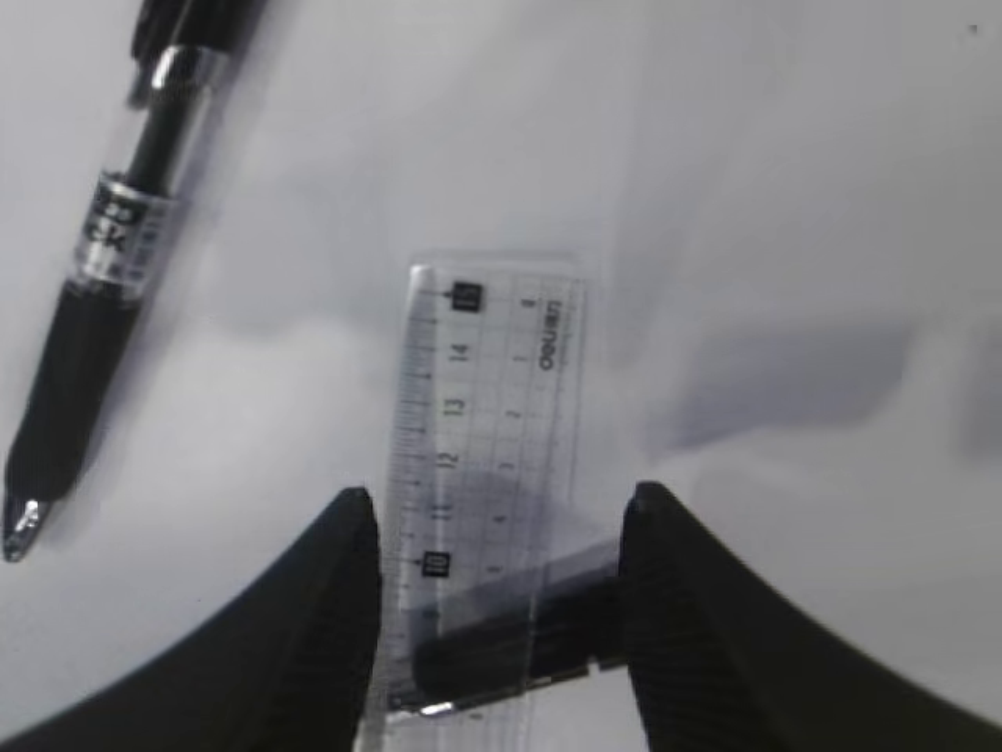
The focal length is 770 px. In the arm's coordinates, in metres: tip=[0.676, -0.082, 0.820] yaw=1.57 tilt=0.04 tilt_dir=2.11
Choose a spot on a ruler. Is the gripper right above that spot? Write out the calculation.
Ruler: at (486, 426)
Going straight down, the gripper lands at: (489, 430)
Offset right in the image ≈ -0.001 m
Offset up in the image ≈ 0.000 m
Image right, in the arm's axes = (cos(yaw), sin(yaw)) = (cos(1.57), sin(1.57)) = (0.001, 1.000)
Image up, in the arm's axes = (-sin(yaw), cos(yaw)) = (-1.000, 0.001)
Move = offset right × image right + offset up × image up = -0.001 × (0.001, 1.000) + 0.000 × (-1.000, 0.001) = (0.000, -0.001) m
Target = tip + move = (0.676, -0.082) + (0.000, -0.001) = (0.676, -0.083) m
Distance to move = √(0.000² + (-0.001)²) = 0.001 m
Lined up (within 0.02 m)? 0.001 < 0.02, so yes
